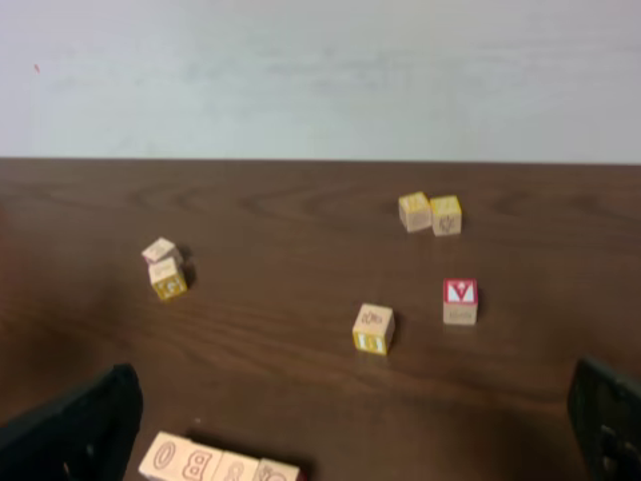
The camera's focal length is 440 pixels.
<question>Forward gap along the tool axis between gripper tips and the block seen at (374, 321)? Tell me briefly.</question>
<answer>About 9.8 inches along the axis.</answer>
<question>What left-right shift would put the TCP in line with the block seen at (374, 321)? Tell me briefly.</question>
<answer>For the block seen at (374, 321): 0.9 inches right.</answer>
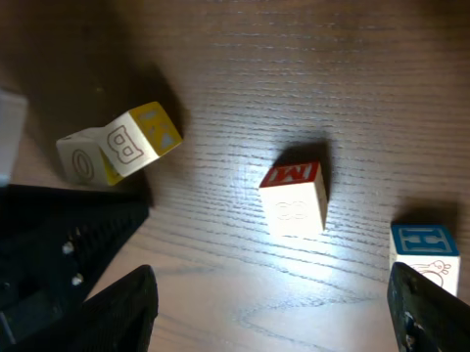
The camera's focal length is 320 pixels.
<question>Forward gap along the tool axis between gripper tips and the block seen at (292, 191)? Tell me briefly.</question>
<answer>About 2.9 inches along the axis.</answer>
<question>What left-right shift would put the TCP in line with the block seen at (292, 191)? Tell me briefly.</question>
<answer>For the block seen at (292, 191): 0.5 inches right.</answer>
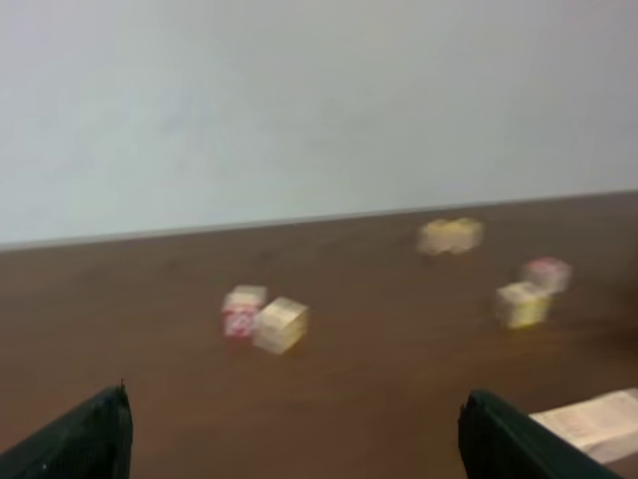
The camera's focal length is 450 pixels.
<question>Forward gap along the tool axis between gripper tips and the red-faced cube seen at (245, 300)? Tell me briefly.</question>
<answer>About 11.3 inches along the axis.</answer>
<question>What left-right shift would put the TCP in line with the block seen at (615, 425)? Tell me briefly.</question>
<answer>For the block seen at (615, 425): 8.5 inches right.</answer>
